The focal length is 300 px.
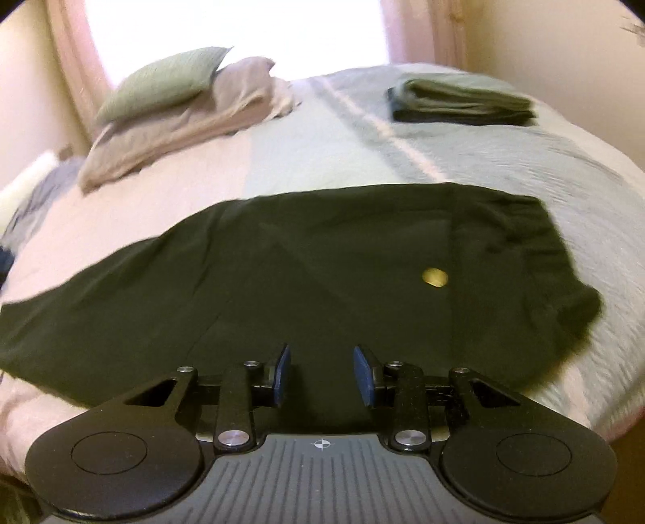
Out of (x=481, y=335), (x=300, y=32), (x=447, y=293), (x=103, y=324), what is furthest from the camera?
(x=300, y=32)

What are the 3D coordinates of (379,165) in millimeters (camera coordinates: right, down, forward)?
(91, -163, 410)

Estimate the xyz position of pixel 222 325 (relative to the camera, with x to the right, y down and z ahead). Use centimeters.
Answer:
(-7.3, 3.6, 22.4)

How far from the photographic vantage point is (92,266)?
0.35 metres

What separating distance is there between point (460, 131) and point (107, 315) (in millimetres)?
616

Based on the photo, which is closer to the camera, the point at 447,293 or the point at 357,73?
the point at 447,293

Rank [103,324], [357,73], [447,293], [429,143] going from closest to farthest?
[447,293] → [103,324] → [429,143] → [357,73]

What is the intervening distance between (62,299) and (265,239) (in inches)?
12.56

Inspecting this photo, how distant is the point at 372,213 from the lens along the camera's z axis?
0.28m

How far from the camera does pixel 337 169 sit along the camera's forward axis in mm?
424

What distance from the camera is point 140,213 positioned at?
0.50 m

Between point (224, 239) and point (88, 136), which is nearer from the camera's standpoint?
point (224, 239)

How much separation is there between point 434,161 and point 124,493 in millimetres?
464

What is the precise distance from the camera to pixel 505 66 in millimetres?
1331

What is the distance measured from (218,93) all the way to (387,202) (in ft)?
2.40

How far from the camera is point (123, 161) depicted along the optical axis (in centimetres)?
73.5

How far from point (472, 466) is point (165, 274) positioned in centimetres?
30.7

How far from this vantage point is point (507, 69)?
1336mm

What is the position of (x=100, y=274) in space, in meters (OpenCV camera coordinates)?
(-0.282, -0.005, 0.321)

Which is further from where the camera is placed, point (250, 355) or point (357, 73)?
point (357, 73)

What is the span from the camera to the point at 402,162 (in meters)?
0.41

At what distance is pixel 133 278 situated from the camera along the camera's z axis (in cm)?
29.6

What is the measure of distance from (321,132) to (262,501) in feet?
2.09
